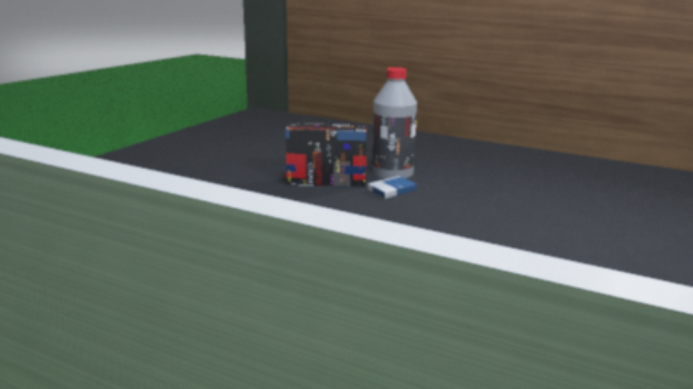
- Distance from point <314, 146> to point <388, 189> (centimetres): 13.0
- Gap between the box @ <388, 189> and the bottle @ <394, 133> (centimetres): 1.3
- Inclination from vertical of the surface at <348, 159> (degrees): 0
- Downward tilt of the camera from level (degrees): 22
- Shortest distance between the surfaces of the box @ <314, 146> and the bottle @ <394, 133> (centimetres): 2.5
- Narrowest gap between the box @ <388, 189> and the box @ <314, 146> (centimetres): 1.2
